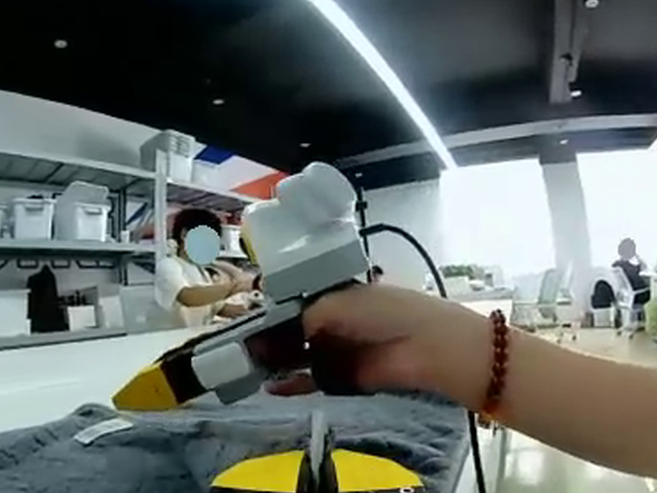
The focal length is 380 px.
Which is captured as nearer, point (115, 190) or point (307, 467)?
point (307, 467)

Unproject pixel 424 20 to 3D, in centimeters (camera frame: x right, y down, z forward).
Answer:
(84.8, -199.6, 278.7)

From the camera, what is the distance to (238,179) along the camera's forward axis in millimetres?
4374

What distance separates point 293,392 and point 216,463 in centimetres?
7.8

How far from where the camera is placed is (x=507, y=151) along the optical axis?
16.892 feet

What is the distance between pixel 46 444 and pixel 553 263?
5843 mm

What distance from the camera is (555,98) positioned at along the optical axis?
3.825 m

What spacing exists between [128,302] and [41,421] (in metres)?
1.870

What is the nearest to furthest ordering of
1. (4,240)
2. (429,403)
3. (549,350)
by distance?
(549,350) → (429,403) → (4,240)

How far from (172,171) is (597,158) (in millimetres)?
5852

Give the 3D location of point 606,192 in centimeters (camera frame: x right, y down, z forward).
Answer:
(427.8, -95.1, 457.2)

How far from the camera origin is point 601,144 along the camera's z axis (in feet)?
14.936

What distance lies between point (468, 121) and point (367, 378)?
528.6 cm

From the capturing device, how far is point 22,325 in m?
1.703

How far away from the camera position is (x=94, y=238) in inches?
82.18

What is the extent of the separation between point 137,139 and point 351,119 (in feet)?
8.359

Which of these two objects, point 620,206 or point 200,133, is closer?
point 200,133

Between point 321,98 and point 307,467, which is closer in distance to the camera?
point 307,467

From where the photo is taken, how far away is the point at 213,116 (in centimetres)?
368.1

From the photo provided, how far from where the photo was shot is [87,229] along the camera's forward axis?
203.2 cm

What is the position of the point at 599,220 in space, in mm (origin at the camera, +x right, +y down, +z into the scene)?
(4123, -505, 4614)

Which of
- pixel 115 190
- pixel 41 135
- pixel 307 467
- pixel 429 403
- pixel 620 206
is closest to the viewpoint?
pixel 307 467

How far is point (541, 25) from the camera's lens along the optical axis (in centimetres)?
263.3
